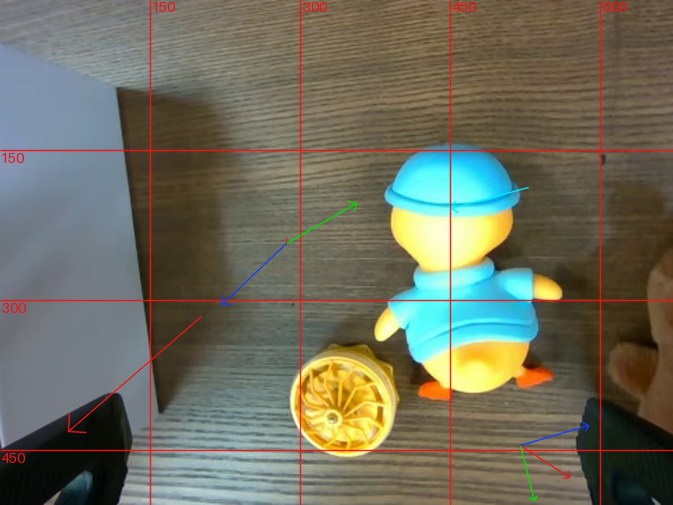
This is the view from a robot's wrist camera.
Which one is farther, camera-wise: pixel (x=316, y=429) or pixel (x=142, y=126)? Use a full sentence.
Seen from the camera, of pixel (x=316, y=429) and pixel (x=142, y=126) the further one is pixel (x=142, y=126).

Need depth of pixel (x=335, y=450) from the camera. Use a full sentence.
The depth at pixel (x=335, y=450) is 21.5 cm.

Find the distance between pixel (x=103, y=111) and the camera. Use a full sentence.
Pixel (x=103, y=111) has a depth from the camera of 24.7 cm.

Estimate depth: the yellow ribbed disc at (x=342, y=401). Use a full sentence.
The yellow ribbed disc at (x=342, y=401) lies at roughly 21.3 cm from the camera.

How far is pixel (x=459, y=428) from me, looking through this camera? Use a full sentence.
Pixel (x=459, y=428) has a depth from the camera of 22.5 cm.

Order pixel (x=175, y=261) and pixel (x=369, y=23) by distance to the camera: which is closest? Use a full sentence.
Of pixel (x=175, y=261) and pixel (x=369, y=23), the shallower in depth is pixel (x=369, y=23).

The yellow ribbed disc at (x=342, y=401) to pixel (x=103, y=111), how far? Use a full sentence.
The straight-line distance between the yellow ribbed disc at (x=342, y=401) and pixel (x=103, y=111) is 19.6 cm.

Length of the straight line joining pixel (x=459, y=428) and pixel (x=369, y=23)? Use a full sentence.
Taking depth into account, pixel (x=459, y=428) and pixel (x=369, y=23) are 20.4 cm apart.

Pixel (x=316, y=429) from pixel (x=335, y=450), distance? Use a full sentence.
The actual distance between pixel (x=316, y=429) and pixel (x=335, y=450) is close to 1.3 cm.

